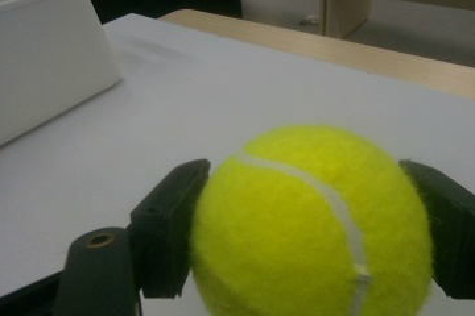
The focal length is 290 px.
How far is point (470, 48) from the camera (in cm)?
164.1
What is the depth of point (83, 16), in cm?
24.8
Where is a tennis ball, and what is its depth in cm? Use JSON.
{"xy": [310, 240], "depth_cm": 6.2}
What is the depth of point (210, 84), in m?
0.287
